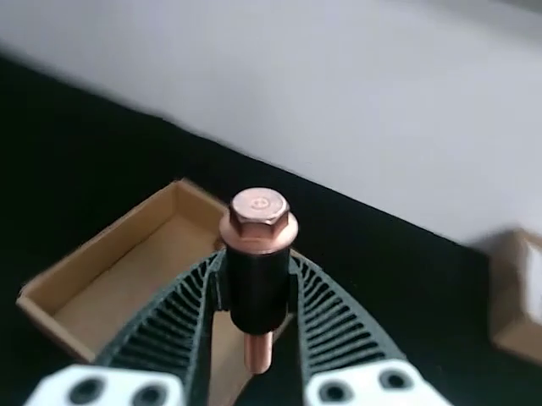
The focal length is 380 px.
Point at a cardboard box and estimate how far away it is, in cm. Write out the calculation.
Pixel: (517, 260)
Opposite edges: (515, 230), (515, 353)
Size in the image = 353 - 230 = 123 px
Physical size ~ 11.8 cm
Depth = focal length * physical size / size in the image = 380 * 11.8 / 123 = 36.5 cm
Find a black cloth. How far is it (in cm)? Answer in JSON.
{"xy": [83, 158], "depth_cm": 40.3}
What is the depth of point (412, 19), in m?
0.310
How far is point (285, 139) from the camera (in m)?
0.430
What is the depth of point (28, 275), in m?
0.302
